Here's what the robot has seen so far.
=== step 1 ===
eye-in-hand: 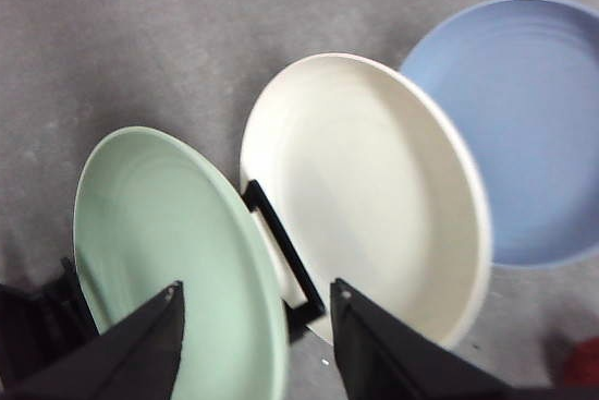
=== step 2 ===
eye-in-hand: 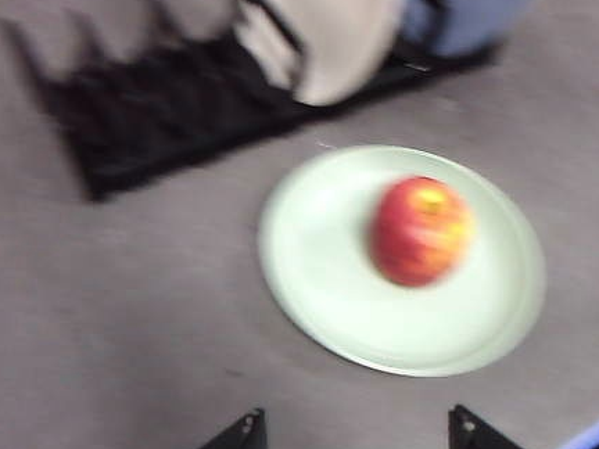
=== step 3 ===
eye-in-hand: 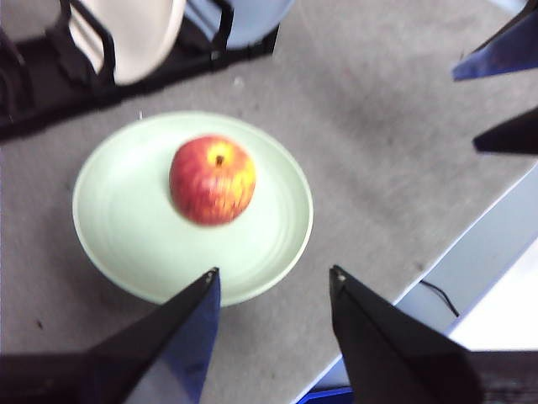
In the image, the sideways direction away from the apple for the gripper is right.
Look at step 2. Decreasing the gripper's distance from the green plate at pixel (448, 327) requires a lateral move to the right.
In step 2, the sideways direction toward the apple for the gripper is right.
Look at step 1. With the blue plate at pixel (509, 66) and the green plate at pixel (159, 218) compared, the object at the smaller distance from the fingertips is the green plate.
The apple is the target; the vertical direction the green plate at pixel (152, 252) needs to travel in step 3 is up.
